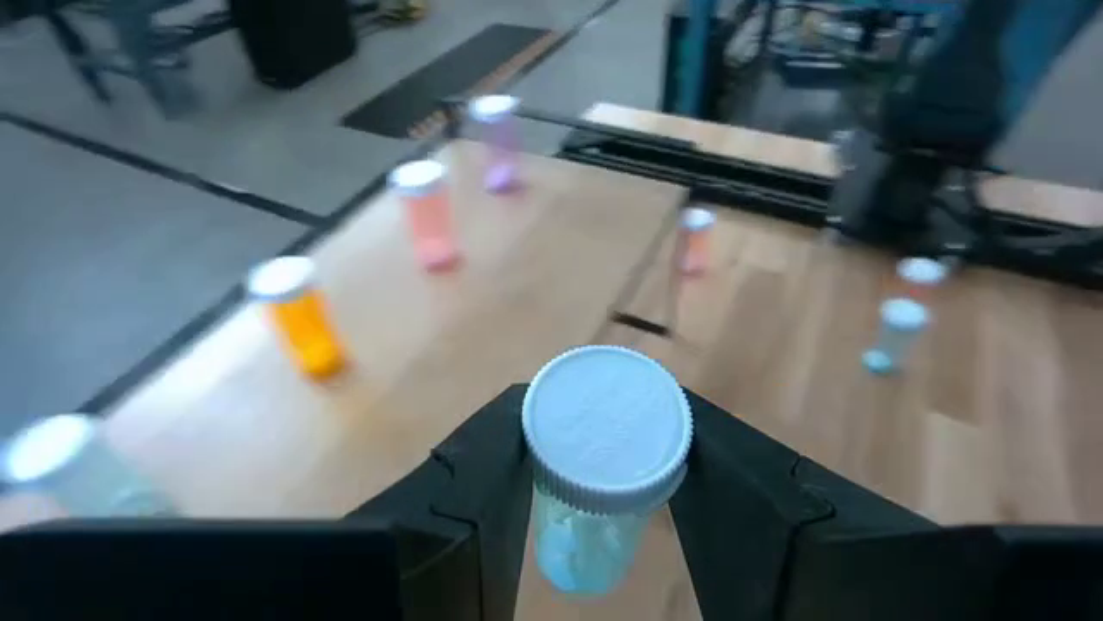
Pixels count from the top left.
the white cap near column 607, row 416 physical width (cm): 2.6
